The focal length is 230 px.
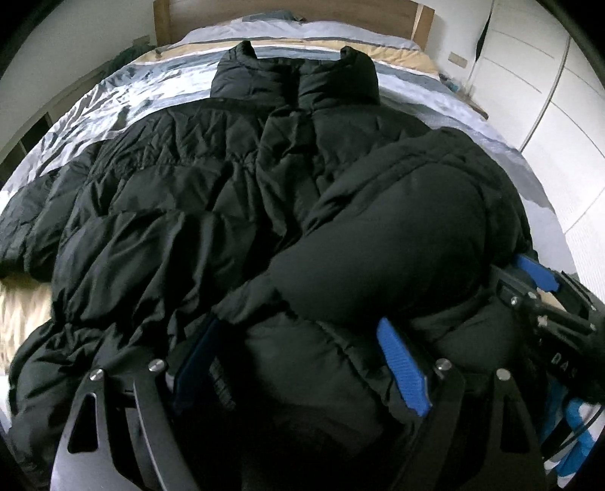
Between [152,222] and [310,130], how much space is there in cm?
19.3

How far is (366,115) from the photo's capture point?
0.823ft

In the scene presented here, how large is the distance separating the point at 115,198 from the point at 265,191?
15.0 cm

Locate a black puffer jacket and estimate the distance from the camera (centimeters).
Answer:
(189, 189), 18.1 centimeters

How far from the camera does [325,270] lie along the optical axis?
4.12 inches

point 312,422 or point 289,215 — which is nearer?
point 312,422

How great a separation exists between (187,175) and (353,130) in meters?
0.187

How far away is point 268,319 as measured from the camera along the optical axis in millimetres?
116

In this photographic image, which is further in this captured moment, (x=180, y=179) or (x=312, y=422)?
(x=180, y=179)

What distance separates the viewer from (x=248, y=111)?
246 millimetres

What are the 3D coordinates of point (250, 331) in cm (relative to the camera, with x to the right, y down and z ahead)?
(-2.5, 3.9, 11.2)

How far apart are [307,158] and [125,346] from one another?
0.226m

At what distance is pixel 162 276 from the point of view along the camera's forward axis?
0.121m

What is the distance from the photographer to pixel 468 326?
95mm

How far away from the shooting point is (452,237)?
0.317 feet

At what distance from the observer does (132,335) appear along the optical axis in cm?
10.2

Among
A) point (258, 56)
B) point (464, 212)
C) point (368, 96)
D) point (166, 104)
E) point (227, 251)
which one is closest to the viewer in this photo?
point (464, 212)

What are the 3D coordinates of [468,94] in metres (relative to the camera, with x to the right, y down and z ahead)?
(1.317, -1.254, 1.133)
